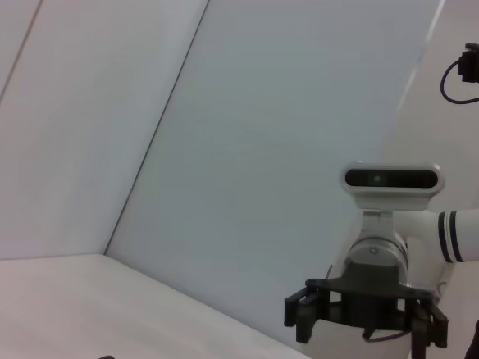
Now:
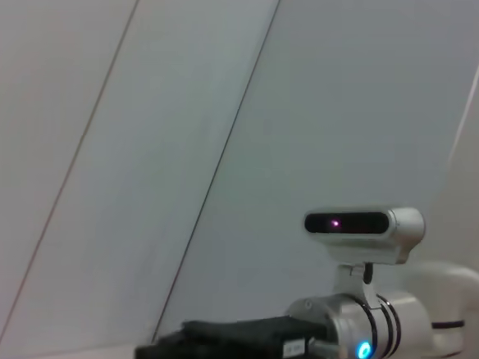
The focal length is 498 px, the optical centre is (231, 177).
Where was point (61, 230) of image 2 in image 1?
[4, 135]
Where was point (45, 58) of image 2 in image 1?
out of view
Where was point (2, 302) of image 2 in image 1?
out of view
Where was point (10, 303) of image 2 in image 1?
out of view
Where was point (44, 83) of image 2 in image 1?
out of view
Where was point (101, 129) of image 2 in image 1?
[47, 29]
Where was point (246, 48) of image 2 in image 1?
out of view
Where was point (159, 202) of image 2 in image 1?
[112, 115]
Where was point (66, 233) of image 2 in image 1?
[10, 139]
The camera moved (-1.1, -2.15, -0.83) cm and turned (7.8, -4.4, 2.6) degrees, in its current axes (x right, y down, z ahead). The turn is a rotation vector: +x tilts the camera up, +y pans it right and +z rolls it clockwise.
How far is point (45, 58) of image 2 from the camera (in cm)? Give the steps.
Match in image 1: out of view, so can't triangulate
Depth: about 52.4 cm
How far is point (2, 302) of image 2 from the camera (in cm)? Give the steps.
Match in image 1: out of view, so can't triangulate
Depth: about 57.2 cm
